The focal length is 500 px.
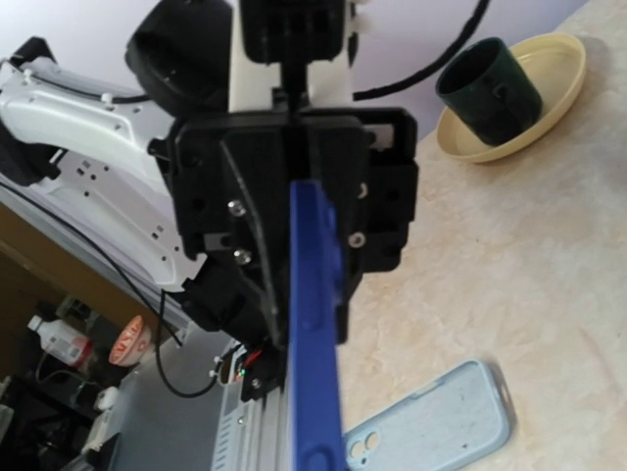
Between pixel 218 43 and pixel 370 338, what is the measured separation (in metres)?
0.341

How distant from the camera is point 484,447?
31.2 centimetres

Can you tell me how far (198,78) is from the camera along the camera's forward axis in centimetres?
24.2

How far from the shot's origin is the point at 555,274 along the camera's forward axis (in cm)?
36.4

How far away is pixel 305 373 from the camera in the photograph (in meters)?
0.078

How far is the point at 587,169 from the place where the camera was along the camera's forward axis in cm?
40.3

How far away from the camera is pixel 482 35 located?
647 mm

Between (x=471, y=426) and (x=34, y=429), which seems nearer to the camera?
(x=471, y=426)

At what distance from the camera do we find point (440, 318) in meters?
0.435

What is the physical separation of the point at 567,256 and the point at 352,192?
0.279 metres

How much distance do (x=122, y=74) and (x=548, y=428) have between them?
67.8 centimetres

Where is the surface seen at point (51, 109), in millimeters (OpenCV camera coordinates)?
(-196, -96, 350)

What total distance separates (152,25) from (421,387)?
0.320 metres

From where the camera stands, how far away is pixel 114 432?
0.853 m

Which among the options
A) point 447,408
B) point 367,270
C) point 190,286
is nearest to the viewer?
point 367,270

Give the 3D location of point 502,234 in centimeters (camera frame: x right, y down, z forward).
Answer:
(17.7, -0.2, 44.0)

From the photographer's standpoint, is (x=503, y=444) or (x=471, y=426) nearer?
(x=503, y=444)

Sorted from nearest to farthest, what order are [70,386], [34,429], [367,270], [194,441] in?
[367,270] < [194,441] < [34,429] < [70,386]

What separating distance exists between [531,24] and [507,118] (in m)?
0.261

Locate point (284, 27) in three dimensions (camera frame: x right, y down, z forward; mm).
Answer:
(-8, -69, 158)

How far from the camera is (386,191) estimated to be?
207mm

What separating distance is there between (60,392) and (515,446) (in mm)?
3766
